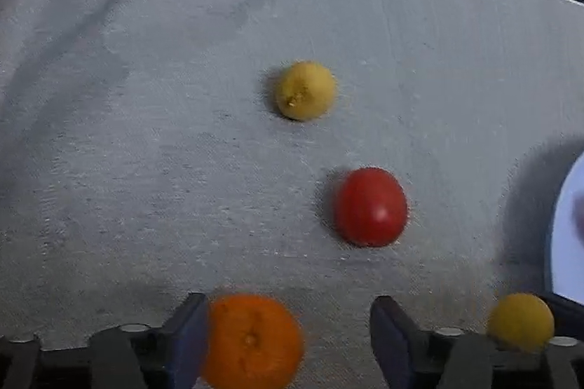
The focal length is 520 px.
the red tomato at pixel (371, 209) depth = 21 centimeters
the orange at pixel (255, 349) depth estimate = 17 centimeters
the red tomato at pixel (371, 209) aperture needed = 3 centimeters
